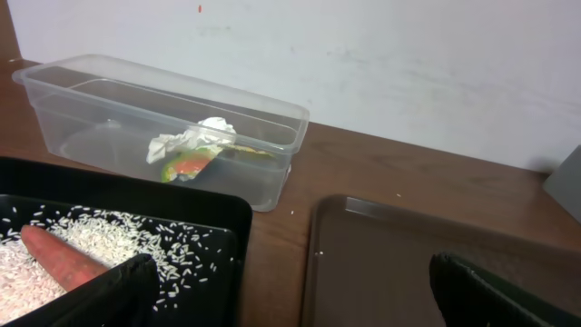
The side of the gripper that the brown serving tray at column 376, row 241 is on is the right.
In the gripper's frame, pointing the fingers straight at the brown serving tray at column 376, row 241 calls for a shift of 3.9 inches to the right and 6.6 inches down.
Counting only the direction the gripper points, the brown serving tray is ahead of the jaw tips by 8.1 inches.
